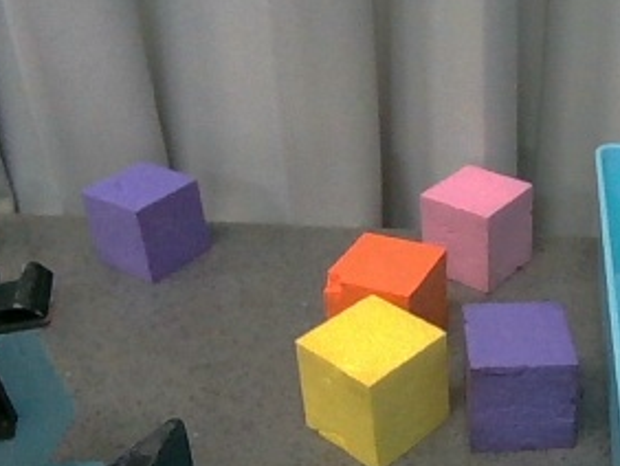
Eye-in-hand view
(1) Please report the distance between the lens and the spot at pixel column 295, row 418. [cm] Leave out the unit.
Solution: 52
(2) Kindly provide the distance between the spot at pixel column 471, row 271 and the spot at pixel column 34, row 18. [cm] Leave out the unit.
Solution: 36
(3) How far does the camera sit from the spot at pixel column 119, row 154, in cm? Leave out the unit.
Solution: 72
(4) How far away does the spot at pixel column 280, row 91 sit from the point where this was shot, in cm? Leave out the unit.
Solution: 67
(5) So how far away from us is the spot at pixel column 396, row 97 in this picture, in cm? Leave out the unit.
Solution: 70
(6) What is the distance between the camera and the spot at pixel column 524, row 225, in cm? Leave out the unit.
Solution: 64
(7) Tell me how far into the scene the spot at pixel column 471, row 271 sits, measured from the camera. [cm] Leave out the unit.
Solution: 63
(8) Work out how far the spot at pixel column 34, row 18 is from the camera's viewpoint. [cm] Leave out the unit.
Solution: 66
